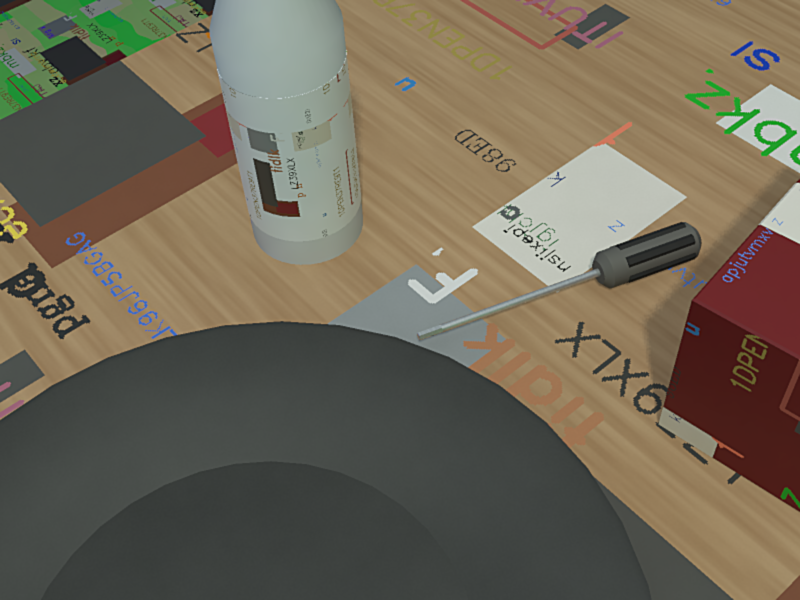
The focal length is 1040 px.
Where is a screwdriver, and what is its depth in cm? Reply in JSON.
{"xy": [609, 268], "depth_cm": 42.6}
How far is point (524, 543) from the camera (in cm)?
35.3
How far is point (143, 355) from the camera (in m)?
0.405
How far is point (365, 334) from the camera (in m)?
0.406
